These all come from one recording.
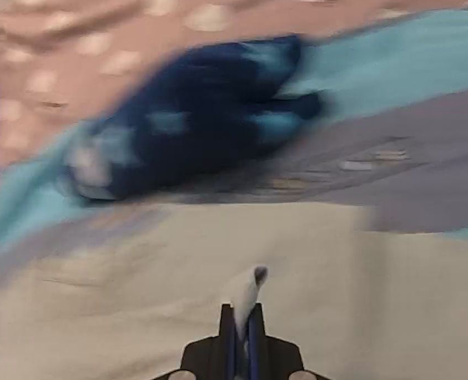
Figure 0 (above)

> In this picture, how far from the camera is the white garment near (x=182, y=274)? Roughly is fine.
23 centimetres
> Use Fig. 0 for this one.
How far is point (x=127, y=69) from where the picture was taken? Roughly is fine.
63 centimetres
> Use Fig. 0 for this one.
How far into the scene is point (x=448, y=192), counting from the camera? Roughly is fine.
19 centimetres
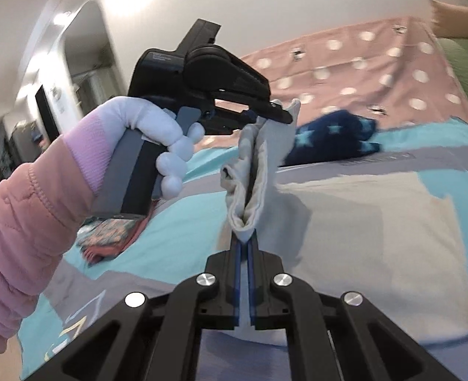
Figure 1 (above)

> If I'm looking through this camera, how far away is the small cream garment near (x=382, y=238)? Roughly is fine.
22 centimetres
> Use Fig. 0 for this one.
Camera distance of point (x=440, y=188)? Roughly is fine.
20 centimetres
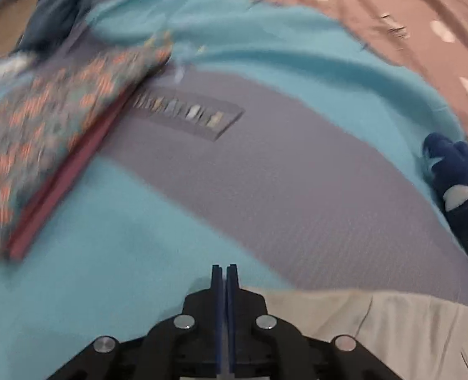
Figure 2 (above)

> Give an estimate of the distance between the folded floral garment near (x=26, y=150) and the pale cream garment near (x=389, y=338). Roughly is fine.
32 centimetres
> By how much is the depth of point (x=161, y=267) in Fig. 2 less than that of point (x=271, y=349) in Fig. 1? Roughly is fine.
2 centimetres
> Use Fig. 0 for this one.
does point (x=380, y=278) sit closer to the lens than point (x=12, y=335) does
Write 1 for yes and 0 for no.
1
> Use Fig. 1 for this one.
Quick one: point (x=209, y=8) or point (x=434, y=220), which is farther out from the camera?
Point (x=209, y=8)
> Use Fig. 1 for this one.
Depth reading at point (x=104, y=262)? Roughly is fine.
53 centimetres
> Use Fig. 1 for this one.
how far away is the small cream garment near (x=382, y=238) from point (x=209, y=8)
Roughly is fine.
159 centimetres
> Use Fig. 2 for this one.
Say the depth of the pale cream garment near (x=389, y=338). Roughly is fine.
11 centimetres
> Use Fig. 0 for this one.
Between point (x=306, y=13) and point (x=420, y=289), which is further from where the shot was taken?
Point (x=306, y=13)
